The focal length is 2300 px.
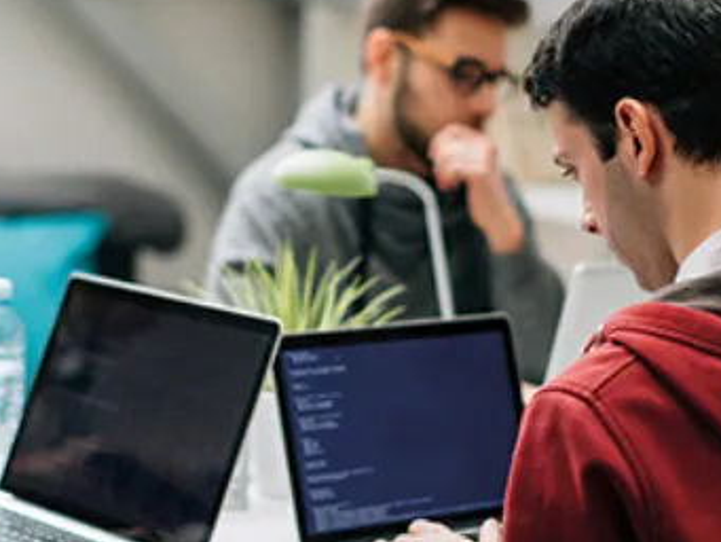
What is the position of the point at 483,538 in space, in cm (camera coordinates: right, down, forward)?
(13, 29, 248)

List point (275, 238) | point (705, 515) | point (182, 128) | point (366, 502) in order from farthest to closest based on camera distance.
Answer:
point (182, 128), point (275, 238), point (366, 502), point (705, 515)

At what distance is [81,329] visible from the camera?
2828mm

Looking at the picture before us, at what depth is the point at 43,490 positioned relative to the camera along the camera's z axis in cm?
278

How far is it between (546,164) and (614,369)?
11.9 feet

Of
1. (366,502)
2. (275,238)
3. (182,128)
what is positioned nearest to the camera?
(366,502)

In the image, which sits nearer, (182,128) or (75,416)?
(75,416)

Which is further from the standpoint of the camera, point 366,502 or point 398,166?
point 398,166

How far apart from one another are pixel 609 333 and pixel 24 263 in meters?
3.08

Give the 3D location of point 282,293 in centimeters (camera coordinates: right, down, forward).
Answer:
(-10, 3, 299)

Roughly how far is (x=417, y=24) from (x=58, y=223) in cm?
121

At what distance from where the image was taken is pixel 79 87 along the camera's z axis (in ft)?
17.7

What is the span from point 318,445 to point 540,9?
2387 mm

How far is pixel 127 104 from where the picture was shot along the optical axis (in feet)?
18.0

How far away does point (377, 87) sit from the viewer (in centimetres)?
399

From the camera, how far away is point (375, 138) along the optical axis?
13.1 feet

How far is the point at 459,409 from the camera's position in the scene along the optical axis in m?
2.72

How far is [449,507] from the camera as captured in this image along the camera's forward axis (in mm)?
2682

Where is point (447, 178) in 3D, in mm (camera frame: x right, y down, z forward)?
(146, -155, 3865)

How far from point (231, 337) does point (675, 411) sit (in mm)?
933

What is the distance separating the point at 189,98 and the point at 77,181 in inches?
19.4

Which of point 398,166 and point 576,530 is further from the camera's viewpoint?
point 398,166

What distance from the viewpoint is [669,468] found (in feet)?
5.87
